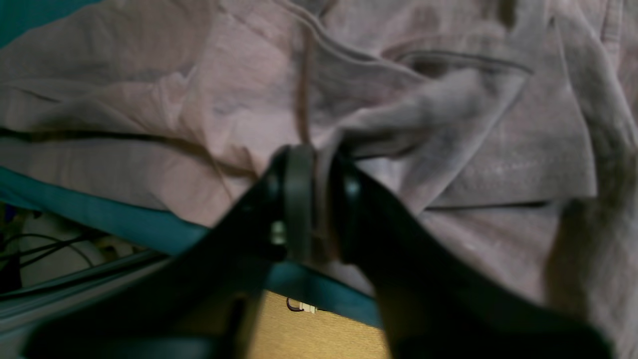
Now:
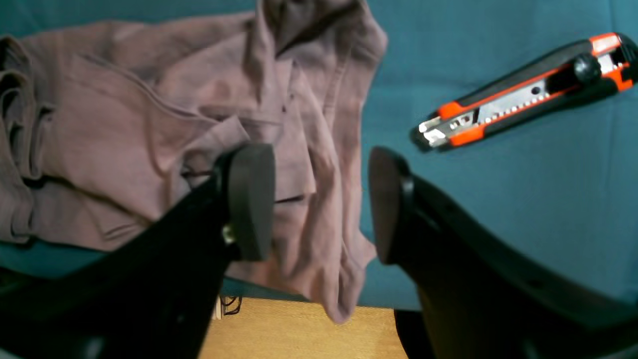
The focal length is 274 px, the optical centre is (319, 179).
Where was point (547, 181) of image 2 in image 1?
out of view
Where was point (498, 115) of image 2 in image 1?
out of view
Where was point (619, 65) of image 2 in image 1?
out of view
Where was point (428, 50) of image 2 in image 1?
out of view
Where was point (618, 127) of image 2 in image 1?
out of view
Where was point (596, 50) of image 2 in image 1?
out of view
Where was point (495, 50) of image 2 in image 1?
out of view
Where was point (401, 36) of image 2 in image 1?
out of view
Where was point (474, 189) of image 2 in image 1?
out of view
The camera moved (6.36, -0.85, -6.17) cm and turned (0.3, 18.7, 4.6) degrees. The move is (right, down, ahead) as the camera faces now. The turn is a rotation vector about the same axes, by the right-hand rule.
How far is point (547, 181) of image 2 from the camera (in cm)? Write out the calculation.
In image 1: out of view, so can't triangulate
Depth ≈ 19.4 cm
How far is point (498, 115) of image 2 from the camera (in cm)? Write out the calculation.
In image 1: out of view, so can't triangulate
Depth ≈ 18.4 cm
